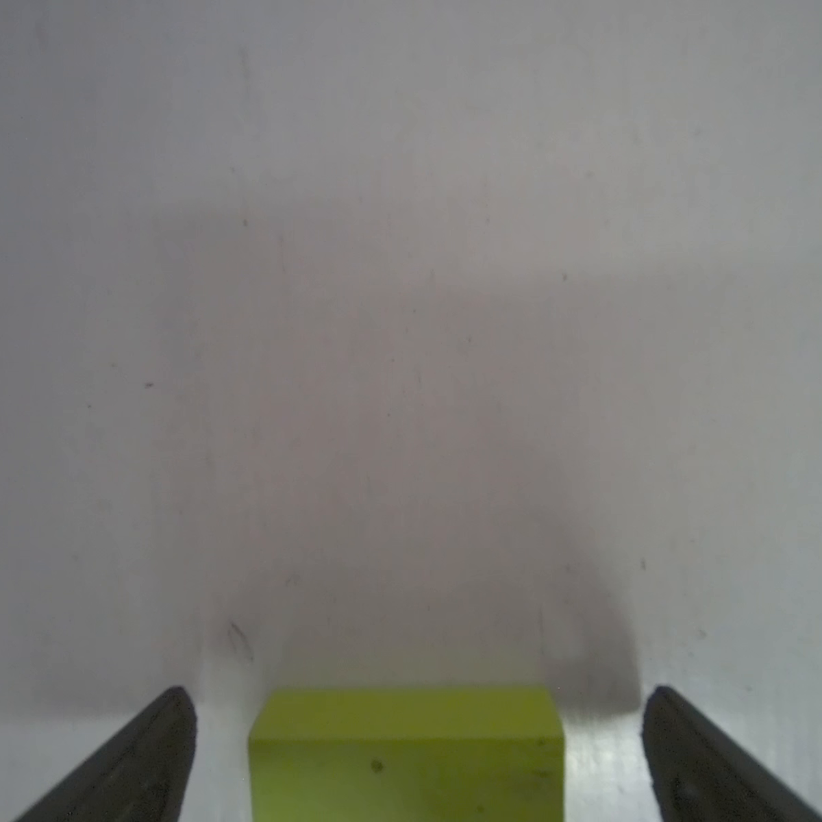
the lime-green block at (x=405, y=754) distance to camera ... 3.3 inches.
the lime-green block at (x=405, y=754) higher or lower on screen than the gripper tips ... Lower.
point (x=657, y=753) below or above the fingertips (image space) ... Below.
